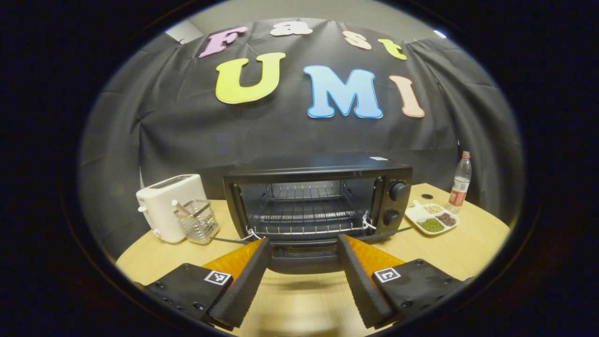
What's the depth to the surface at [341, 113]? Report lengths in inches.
22.4 inches
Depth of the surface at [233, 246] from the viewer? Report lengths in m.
0.311 metres
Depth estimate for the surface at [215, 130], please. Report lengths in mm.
551 millimetres
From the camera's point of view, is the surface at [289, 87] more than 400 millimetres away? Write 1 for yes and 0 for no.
1
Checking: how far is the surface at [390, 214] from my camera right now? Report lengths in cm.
23.4 centimetres
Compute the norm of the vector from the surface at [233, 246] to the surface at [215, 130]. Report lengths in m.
0.521 metres
